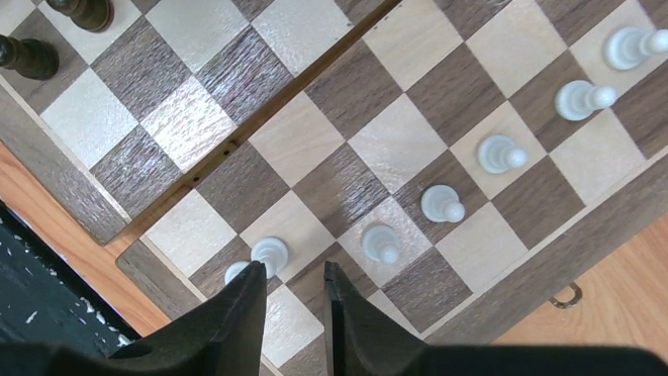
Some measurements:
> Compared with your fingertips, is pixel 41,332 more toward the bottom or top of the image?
bottom
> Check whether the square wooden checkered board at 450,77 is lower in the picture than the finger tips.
no
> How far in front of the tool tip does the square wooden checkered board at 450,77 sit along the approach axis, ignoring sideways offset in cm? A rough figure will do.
approx. 7 centimetres
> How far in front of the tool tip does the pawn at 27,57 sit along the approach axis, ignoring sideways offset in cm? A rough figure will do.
approx. 7 centimetres
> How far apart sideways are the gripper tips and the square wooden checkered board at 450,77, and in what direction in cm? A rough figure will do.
6 centimetres to the right
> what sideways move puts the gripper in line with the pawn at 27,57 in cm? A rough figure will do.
10 centimetres to the left
